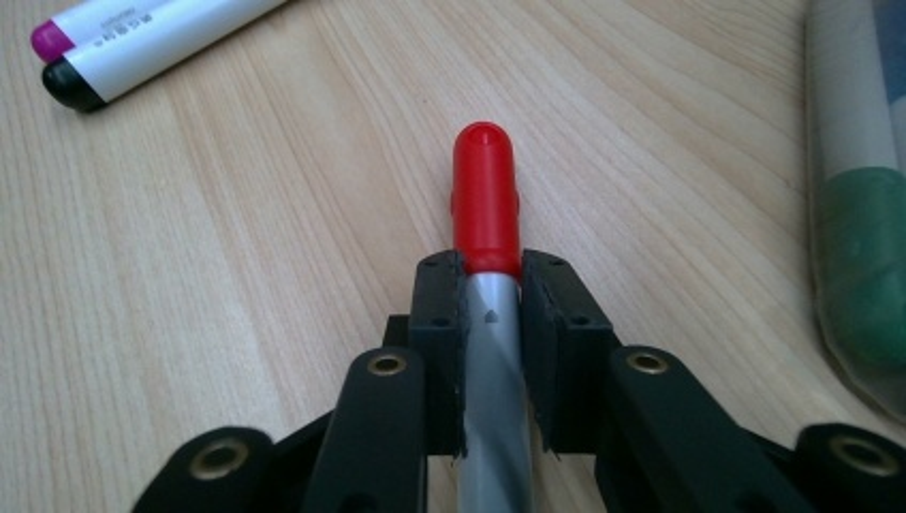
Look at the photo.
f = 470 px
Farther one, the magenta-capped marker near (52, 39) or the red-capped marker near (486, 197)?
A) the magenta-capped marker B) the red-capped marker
A

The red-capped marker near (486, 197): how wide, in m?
0.015 m

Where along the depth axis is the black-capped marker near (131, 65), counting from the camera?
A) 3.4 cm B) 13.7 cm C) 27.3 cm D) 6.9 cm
B

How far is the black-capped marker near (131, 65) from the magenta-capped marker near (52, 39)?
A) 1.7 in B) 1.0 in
B

